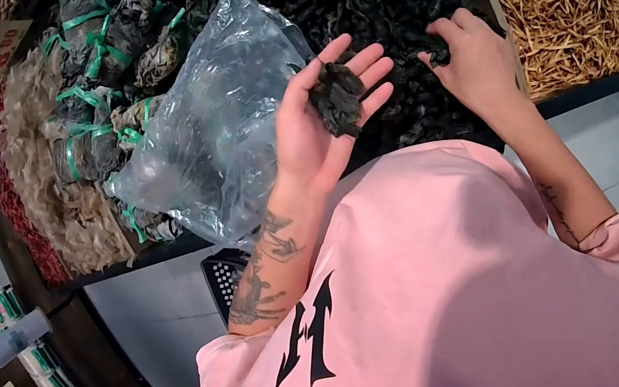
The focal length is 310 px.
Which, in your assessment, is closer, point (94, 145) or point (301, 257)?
point (301, 257)

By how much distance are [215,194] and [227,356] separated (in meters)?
0.249

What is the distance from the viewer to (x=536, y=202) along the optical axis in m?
0.346

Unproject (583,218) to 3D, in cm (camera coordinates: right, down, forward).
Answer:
(30.3, 3.2, 24.9)

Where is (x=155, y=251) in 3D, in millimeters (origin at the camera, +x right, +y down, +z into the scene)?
(-344, 128, 625)

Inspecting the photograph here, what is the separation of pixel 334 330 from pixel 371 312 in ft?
0.095

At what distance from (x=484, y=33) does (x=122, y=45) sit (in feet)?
1.494

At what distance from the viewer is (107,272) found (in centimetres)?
67.6

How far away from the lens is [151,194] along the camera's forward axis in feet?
1.533

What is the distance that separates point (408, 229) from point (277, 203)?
0.399ft

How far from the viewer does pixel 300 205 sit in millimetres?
291

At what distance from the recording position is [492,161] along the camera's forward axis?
0.376 m

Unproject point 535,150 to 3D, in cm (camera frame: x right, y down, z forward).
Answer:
(23.4, -4.4, 26.1)

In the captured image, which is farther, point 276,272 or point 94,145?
point 94,145

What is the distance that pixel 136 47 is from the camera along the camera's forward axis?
1.178 ft

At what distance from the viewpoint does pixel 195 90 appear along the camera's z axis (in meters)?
0.340

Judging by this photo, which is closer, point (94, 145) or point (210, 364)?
point (210, 364)

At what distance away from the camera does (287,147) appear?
26.4 centimetres

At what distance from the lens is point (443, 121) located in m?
0.417

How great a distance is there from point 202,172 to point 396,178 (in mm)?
290

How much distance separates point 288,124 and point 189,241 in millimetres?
419
